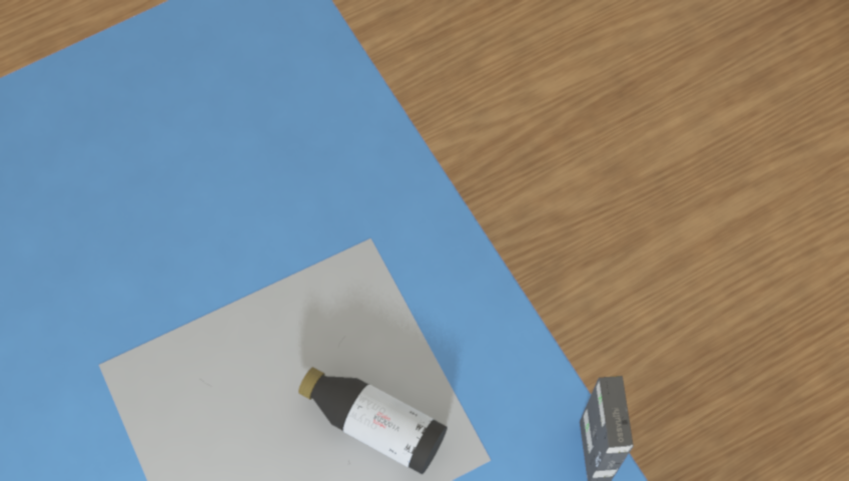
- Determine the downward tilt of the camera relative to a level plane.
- 66 degrees.
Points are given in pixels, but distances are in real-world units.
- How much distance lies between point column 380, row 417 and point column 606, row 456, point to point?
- 8.7 inches.
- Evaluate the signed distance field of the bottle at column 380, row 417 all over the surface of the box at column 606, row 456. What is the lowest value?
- 5.2 inches.
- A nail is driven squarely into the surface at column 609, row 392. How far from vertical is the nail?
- 0 degrees.
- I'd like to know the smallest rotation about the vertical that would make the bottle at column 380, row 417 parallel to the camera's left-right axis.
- 29 degrees.
